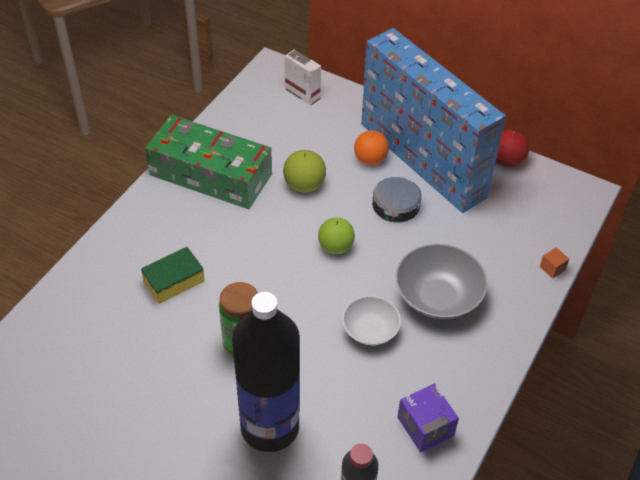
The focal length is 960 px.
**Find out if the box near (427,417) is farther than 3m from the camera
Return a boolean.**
false

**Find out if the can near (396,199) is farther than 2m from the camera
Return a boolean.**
false

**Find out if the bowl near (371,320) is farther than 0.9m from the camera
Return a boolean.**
true

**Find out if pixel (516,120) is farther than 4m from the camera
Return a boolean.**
false

